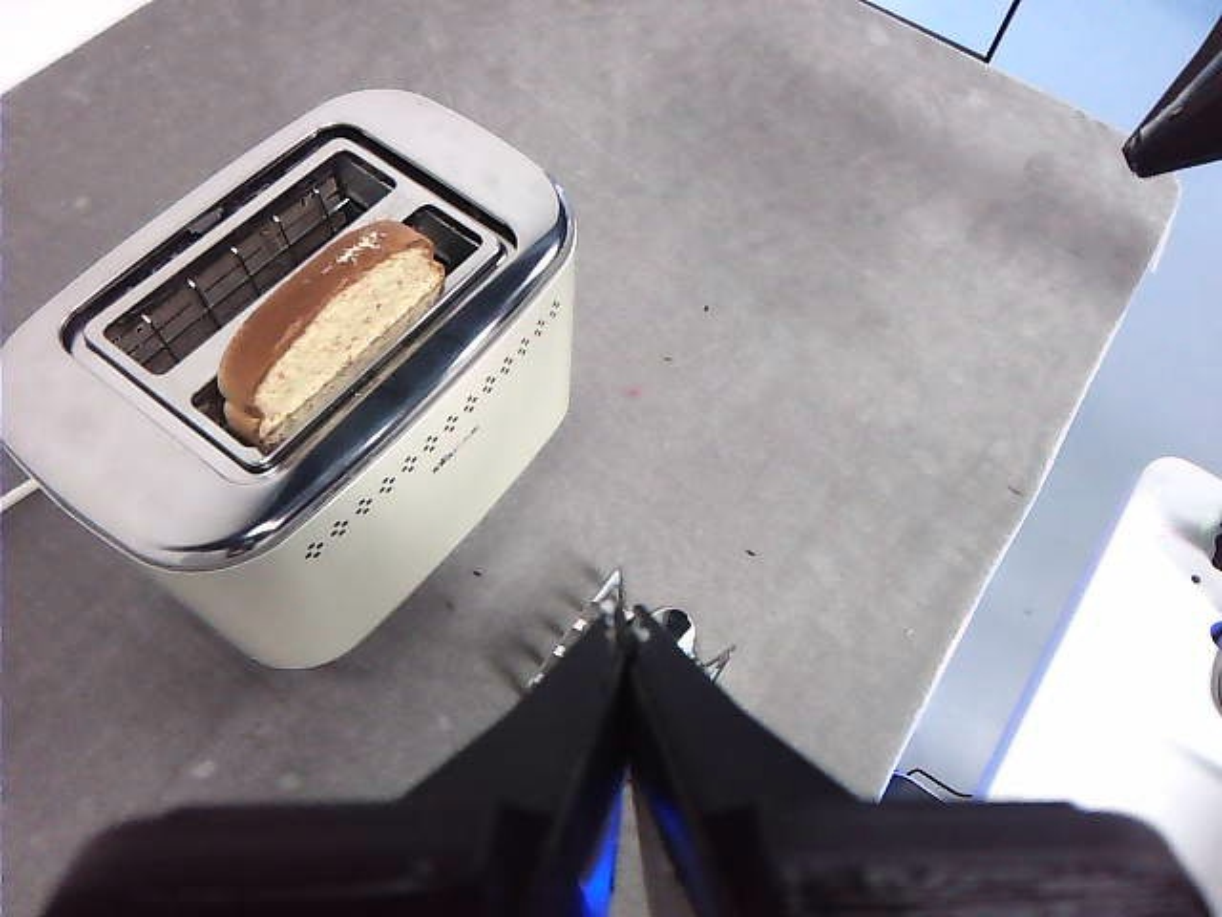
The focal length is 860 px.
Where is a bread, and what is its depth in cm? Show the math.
Pixel: (367, 287)
Endpoints: (226, 412), (425, 237)
Size in the image = √((425 - 226)² + (412 - 237)²) = 265 px
Real size ≈ 10.4 cm
Distance from the camera = focal length · real size / size in the image = 860 · 10.4 / 265 = 33.8 cm
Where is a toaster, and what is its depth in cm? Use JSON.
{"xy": [294, 543], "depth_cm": 34.7}
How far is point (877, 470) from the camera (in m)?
0.567
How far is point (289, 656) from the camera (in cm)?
44.5
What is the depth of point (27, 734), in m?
0.458
